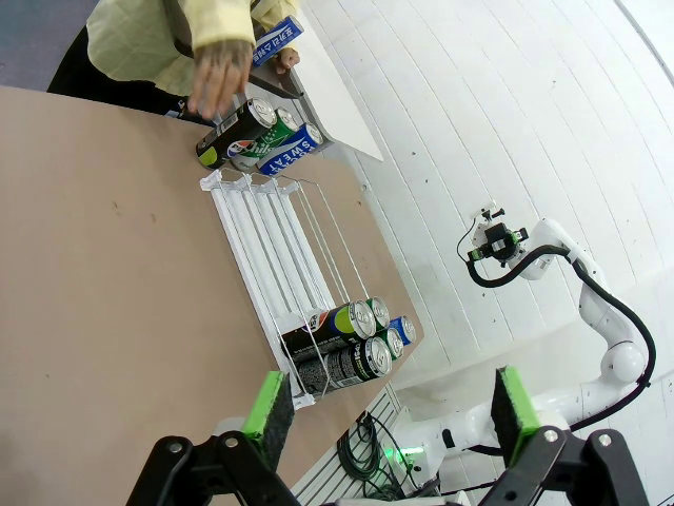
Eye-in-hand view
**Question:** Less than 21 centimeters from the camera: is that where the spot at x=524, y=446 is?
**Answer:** yes

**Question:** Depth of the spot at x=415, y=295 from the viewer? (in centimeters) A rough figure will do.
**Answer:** about 203 centimeters

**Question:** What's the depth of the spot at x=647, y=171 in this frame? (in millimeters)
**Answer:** about 1414 millimeters

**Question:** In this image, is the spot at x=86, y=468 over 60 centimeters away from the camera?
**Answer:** no

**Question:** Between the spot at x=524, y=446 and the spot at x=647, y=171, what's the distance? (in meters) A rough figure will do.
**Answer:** about 2.05 meters

